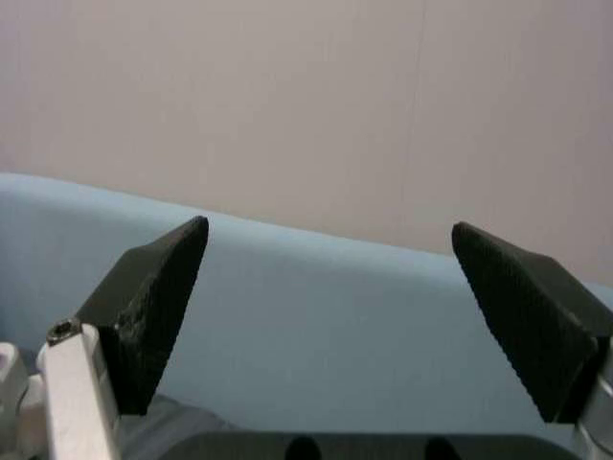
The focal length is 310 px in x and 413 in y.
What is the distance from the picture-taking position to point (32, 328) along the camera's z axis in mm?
472

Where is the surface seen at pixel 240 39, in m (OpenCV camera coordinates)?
(-0.162, -0.375, 0.801)

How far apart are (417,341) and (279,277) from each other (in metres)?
0.168

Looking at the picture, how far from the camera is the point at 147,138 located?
0.883 metres

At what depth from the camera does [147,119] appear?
87.4 centimetres

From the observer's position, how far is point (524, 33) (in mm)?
704

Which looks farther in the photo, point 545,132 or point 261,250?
point 545,132

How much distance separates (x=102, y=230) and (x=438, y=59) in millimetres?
750

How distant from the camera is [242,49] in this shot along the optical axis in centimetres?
80.4

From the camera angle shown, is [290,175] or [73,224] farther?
[290,175]

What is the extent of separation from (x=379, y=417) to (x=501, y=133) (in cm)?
64.8

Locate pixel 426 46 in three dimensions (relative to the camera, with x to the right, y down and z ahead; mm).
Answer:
(296, -335, 739)

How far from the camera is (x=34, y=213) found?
453mm

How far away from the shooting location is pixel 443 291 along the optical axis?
13.35 inches

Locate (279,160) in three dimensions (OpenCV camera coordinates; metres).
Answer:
(-0.065, -0.145, 0.836)

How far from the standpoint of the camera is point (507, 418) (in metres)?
0.337

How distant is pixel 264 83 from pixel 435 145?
0.453 meters

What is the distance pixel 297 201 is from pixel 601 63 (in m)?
0.741

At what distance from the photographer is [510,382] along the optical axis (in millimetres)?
332

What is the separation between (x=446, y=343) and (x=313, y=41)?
0.640m

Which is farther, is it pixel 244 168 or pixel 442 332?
pixel 244 168
